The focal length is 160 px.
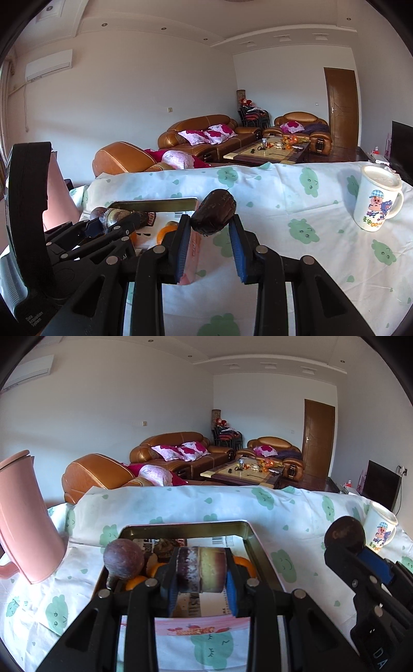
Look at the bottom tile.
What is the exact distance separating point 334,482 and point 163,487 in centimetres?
429.7

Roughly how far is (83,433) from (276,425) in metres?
4.256

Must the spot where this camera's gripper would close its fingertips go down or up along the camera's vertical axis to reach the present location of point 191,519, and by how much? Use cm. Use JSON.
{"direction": "up", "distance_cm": 2.3}

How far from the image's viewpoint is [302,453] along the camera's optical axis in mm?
3398

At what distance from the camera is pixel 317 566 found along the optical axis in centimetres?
20.1

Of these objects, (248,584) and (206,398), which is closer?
(248,584)

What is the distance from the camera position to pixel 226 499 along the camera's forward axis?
0.942 feet

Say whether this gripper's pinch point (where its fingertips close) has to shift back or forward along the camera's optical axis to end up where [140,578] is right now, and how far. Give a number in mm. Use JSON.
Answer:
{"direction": "forward", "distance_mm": 33}

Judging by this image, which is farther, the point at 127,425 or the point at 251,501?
the point at 127,425

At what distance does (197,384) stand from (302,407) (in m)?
2.808

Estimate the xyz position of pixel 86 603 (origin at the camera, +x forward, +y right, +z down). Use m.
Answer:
(0.143, -0.157, 0.122)

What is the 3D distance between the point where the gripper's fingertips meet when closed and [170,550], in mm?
104

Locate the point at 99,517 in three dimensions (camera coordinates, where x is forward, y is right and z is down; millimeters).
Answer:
(264, -202, 8)

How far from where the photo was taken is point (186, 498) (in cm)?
28.6

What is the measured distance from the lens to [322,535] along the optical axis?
0.270 metres

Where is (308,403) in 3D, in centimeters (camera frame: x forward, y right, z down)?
(265.6, 278.4, -283.1)

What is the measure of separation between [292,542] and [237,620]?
20.2 cm

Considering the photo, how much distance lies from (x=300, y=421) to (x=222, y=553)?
14.990 feet

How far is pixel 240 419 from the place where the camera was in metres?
3.776

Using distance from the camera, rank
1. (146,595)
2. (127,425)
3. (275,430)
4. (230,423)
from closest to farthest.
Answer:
(146,595)
(127,425)
(275,430)
(230,423)

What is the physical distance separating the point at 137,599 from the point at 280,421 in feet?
14.995

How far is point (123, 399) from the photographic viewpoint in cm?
183.1

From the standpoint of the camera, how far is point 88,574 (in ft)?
0.616

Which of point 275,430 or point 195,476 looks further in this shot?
point 275,430

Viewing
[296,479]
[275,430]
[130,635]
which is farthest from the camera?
[275,430]

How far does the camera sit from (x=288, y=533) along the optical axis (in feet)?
0.907

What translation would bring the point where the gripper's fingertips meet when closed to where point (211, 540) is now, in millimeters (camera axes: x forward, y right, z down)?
(131, 17, 11)
